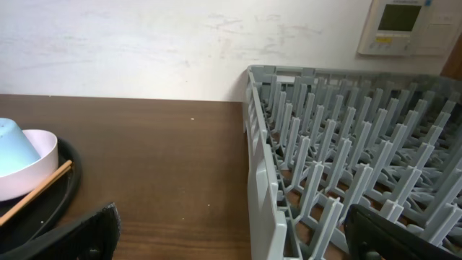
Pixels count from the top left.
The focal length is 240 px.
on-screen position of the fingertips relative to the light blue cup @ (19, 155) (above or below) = below
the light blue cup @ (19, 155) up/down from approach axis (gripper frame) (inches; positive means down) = 3
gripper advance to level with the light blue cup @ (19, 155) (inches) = 7
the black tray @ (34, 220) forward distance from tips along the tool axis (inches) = 5
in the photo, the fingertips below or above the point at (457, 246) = above
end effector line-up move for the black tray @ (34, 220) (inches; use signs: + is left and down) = (9, 6)
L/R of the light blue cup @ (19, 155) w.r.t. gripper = left
